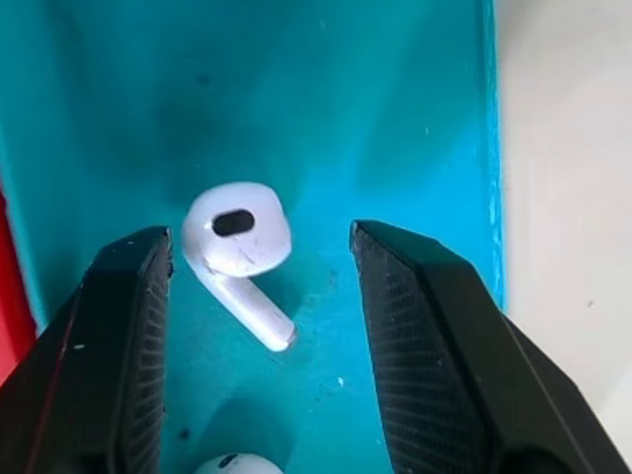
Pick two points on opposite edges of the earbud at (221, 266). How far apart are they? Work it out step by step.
Actual size ≈ 1.4 cm
Endpoints: (191, 268), (277, 265)
Apparent size = √((277 − 191)² + (268 − 265)²) = 86 px
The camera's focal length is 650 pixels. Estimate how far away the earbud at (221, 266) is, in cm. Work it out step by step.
Distance = focal length × actual size / apparent size = 650 × 1.4 / 86 = 10.6 cm
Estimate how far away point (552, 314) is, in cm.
12.3
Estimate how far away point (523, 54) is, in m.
0.11
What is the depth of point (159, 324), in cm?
8.0
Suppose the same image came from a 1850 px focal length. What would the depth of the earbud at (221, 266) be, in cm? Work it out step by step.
Distance = focal length × actual size / apparent size = 1850 × 1.4 / 86 = 30.1 cm
